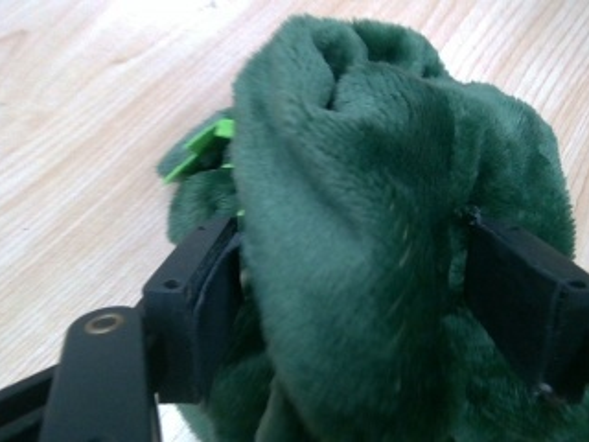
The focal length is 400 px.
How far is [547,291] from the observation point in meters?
0.070

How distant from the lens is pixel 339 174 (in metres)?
0.073

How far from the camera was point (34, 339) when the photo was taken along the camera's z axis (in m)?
0.163

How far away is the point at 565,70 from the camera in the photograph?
18.8 centimetres

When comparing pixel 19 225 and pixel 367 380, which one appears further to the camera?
pixel 19 225

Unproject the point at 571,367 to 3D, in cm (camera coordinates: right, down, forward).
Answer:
(5.0, 2.6, 6.9)

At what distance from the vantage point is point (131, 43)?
0.659 ft

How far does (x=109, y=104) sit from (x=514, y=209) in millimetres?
178

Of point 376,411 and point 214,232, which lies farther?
point 214,232

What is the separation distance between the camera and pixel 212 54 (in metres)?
0.197

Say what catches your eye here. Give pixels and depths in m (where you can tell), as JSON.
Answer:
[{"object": "bright green tag", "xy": [207, 140]}, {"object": "cloth", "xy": [354, 229], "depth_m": 0.072}]

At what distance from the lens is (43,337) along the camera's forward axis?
163 millimetres

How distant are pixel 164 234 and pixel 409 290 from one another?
0.415ft

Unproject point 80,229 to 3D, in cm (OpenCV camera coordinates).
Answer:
(-9.2, 0.4, 17.5)

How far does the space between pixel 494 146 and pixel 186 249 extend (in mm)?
77

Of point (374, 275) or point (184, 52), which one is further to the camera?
point (184, 52)

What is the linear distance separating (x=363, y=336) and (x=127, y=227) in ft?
0.441

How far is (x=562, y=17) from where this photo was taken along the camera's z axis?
19.7 centimetres
